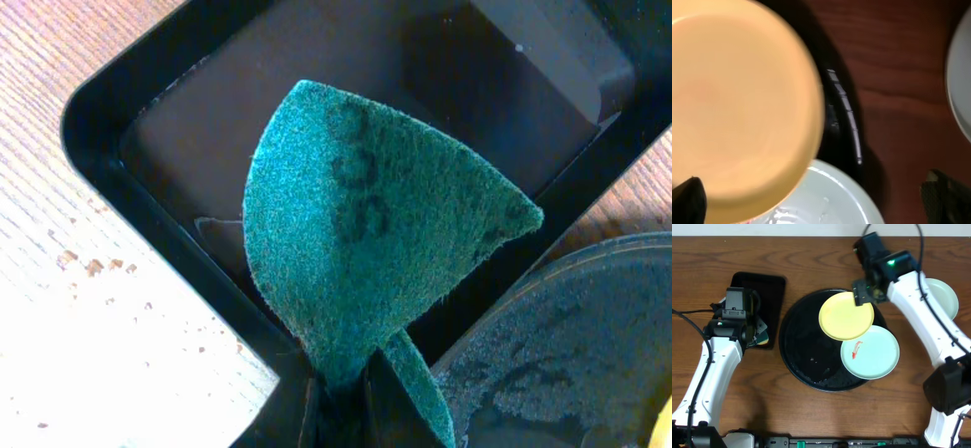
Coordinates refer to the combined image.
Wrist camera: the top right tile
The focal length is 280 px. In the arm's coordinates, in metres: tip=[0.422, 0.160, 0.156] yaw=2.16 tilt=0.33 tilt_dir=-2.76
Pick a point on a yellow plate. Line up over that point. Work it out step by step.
Yellow plate: at (708, 96)
Going straight down, the gripper lands at: (795, 114)
Offset right in the picture ≈ -0.078 m
Offset up in the picture ≈ 0.016 m
Picture right, in the arm's axes = (cos(yaw), sin(yaw)) = (cos(2.16), sin(2.16)) = (-0.556, 0.831)
Picture up, in the arm's axes = (-sin(yaw), cos(yaw)) = (-0.831, -0.556)
Move = offset right * picture right + offset up * picture up = -0.078 * (-0.556, 0.831) + 0.016 * (-0.831, -0.556) = (0.030, -0.074) m
Target = tip + move = (0.422, 0.160) + (0.030, -0.074) = (0.452, 0.086) m
Distance to move = sqrt(0.030^2 + (-0.074)^2) = 0.080 m
Lined up to begin with (within 0.02 m)? 0.080 >= 0.02, so no
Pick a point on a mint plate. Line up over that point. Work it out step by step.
Mint plate: at (818, 215)
Going straight down, the gripper lands at: (795, 114)
Offset right in the picture ≈ 0.022 m
Offset up in the picture ≈ -0.102 m
Picture right, in the arm's axes = (cos(yaw), sin(yaw)) = (cos(2.16), sin(2.16)) = (-0.556, 0.831)
Picture up, in the arm's axes = (-sin(yaw), cos(yaw)) = (-0.831, -0.556)
Move = offset right * picture right + offset up * picture up = 0.022 * (-0.556, 0.831) + (-0.102) * (-0.831, -0.556) = (0.073, 0.075) m
Target = tip + move = (0.422, 0.160) + (0.073, 0.075) = (0.495, 0.235) m
Distance to move = sqrt(0.073^2 + 0.075^2) = 0.105 m
Lined up to begin with (within 0.02 m)? 0.105 >= 0.02, so no
